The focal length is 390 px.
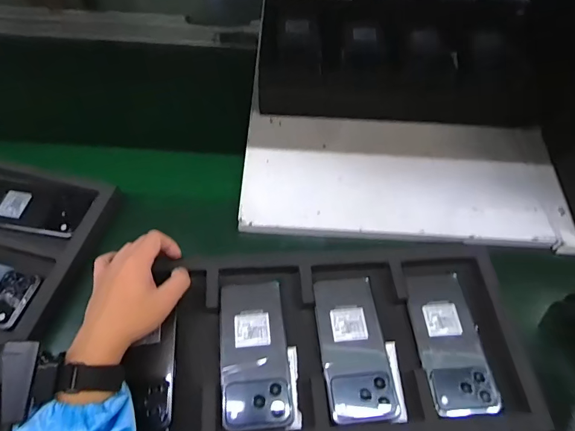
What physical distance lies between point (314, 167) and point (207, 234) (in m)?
0.20

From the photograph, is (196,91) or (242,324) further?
(196,91)

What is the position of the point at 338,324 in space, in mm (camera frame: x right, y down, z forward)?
(59, 128, 462)

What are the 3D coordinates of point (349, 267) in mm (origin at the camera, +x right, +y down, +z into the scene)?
(78, 66, 503)

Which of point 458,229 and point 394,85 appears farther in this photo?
point 394,85

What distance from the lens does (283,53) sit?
661 mm

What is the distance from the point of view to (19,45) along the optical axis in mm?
623

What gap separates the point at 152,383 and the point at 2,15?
87.5 cm

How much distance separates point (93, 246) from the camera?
0.52m

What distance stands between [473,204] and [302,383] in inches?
14.37

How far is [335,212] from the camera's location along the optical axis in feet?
1.91

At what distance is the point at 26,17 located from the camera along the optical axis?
840 mm

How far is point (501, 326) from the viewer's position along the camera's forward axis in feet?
1.51

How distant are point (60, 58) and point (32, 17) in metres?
0.29

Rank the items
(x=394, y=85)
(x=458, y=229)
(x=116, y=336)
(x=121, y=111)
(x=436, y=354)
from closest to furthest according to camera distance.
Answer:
(x=116, y=336) < (x=436, y=354) < (x=458, y=229) < (x=394, y=85) < (x=121, y=111)

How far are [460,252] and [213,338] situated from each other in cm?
32.5

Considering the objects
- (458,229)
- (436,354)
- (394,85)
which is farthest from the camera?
(394,85)

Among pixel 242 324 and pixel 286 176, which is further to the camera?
pixel 286 176

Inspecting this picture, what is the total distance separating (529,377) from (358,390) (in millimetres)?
184

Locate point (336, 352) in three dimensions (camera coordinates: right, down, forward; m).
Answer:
(0.055, 0.156, 0.446)

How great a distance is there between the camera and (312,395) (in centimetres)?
41.1

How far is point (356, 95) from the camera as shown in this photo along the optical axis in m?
0.68

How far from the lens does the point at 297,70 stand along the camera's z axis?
2.182 feet
